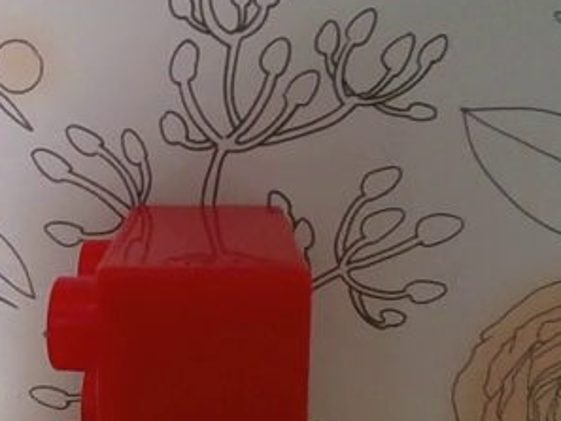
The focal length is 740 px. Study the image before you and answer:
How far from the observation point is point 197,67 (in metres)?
0.092

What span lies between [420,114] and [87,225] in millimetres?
45

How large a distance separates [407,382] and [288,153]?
0.035 metres

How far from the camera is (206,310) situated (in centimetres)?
6.6

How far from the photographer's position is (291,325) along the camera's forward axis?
0.067 meters

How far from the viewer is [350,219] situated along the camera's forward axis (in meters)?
0.098

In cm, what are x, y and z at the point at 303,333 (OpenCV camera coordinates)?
(0.2, 1.1, 6.7)

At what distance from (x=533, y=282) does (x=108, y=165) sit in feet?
0.188

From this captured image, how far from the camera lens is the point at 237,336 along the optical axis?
0.219 ft

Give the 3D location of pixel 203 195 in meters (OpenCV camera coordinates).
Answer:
(-0.010, -0.002, 0.095)

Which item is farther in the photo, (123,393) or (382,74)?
(382,74)

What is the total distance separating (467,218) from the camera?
10.0 centimetres

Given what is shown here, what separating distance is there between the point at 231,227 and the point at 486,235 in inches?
1.43

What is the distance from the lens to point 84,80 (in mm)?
91

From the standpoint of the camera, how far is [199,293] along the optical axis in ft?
0.216

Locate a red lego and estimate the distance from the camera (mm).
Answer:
[187, 378], 67 mm

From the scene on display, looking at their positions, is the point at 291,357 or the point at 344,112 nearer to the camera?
the point at 291,357
